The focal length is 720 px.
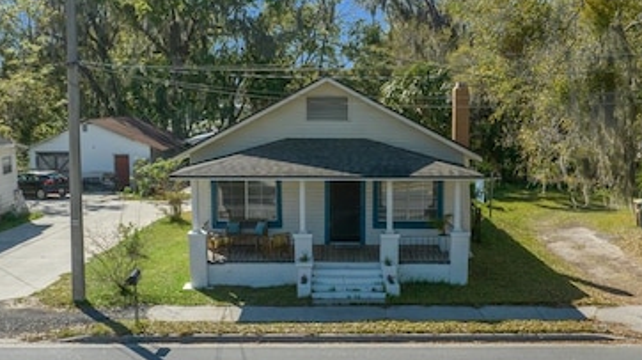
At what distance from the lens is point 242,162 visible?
18.2m

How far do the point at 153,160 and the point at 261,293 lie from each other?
83.6 ft

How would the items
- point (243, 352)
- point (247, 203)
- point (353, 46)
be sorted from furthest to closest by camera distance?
point (353, 46), point (247, 203), point (243, 352)

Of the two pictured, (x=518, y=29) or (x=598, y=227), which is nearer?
(x=518, y=29)

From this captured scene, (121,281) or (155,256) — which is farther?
(155,256)

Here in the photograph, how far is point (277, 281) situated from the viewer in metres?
17.0

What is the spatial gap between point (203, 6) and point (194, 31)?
2.67 m

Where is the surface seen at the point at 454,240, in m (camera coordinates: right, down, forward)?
(3.18, 1.44, 17.08)

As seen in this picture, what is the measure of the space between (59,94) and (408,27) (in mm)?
25812

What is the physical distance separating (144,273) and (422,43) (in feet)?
88.7

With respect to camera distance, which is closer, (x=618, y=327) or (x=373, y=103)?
(x=618, y=327)

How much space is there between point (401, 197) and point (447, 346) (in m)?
6.96

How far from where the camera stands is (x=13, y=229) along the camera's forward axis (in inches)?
1054

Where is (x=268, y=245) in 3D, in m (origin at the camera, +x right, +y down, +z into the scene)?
(-1.28, 1.61, 17.66)

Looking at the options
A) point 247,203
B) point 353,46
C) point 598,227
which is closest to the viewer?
point 247,203

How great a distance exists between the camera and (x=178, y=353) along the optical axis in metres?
12.6

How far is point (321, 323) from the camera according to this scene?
14.2 m

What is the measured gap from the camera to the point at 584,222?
27869 millimetres

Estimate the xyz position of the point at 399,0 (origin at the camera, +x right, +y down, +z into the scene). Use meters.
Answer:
(4.82, -10.88, 44.89)

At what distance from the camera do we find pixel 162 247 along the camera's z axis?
2234 centimetres

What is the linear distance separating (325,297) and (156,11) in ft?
109

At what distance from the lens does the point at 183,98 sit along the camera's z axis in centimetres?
4979

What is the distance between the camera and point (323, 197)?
64.0 feet
